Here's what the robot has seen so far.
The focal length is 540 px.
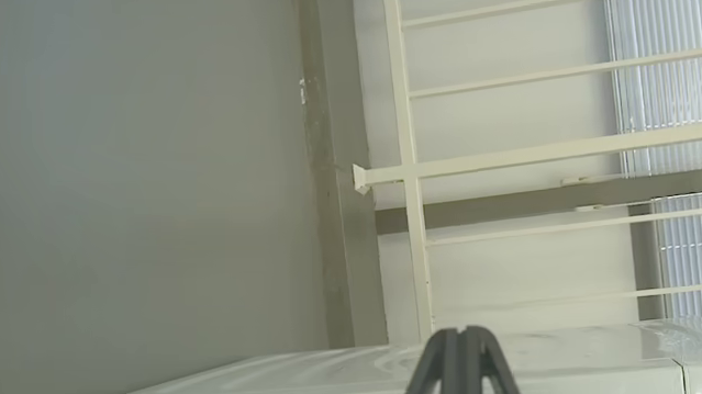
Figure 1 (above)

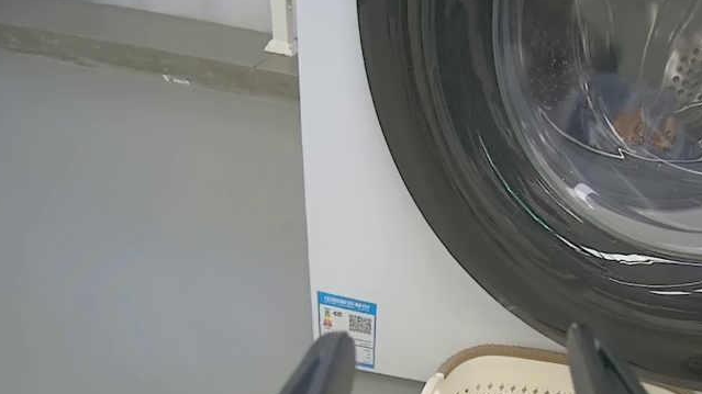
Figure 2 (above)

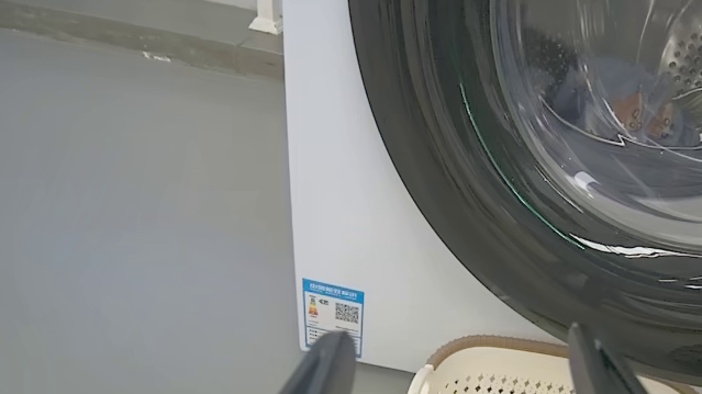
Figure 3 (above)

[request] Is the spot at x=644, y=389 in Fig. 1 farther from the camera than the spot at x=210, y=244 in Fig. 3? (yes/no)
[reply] no
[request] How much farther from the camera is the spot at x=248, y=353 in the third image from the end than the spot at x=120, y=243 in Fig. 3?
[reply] 17.1 centimeters
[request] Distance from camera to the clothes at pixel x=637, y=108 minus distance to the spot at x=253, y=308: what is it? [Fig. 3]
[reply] -29.6 centimeters
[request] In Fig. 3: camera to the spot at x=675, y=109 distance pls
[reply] 39.0 centimeters
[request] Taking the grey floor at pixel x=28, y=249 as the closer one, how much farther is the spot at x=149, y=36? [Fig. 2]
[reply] 44.4 centimeters
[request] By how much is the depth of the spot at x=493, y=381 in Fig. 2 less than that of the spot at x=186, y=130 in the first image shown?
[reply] 40.1 centimeters
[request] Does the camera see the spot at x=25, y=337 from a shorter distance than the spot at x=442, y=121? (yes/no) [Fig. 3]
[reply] no
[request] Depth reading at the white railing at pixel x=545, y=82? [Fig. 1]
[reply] 115.6 centimeters
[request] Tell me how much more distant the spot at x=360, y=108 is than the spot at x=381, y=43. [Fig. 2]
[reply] 6.0 centimeters
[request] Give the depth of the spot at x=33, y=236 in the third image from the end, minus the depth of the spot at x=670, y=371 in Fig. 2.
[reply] 32.3 centimeters
